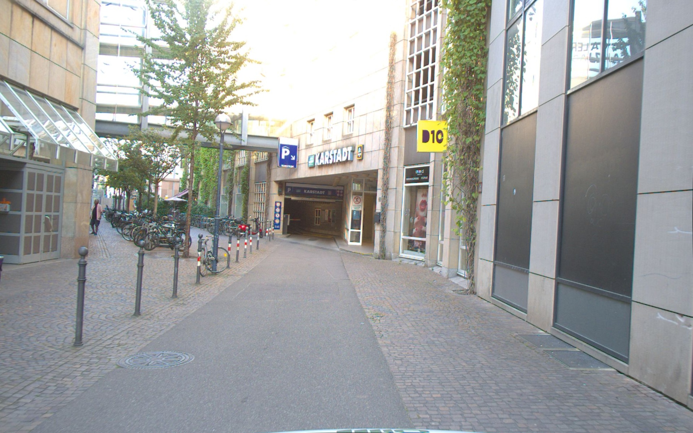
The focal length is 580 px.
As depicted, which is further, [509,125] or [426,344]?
[509,125]

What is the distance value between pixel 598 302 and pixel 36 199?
13030 mm

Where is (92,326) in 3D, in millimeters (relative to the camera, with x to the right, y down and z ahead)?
(-3393, 1410, 7612)

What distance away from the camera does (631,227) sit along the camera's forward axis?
5.93 m

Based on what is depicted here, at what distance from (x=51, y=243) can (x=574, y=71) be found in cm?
1332

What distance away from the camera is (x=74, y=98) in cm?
1535

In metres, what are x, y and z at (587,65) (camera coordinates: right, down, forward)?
(2.94, -1.75, 7.27)

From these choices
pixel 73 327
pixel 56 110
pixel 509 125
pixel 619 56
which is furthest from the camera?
pixel 56 110

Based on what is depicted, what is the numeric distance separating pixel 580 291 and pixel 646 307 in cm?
170

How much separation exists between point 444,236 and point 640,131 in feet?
41.1

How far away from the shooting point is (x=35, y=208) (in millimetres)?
14243

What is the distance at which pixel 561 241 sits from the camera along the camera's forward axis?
7.76 meters

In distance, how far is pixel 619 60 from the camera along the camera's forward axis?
6.43 metres

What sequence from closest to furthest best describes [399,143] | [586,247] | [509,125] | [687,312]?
1. [687,312]
2. [586,247]
3. [509,125]
4. [399,143]

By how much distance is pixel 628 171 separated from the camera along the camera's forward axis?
6125 mm

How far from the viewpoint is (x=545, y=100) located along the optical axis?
27.9 feet

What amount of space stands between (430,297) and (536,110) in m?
3.98

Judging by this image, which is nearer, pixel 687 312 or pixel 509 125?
pixel 687 312

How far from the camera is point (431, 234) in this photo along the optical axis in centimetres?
1844

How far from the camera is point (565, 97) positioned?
7832 mm

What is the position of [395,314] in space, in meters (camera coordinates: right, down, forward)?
(0.67, 1.51, 9.08)

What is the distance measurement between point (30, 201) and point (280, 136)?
19233mm

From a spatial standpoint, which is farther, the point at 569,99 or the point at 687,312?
the point at 569,99
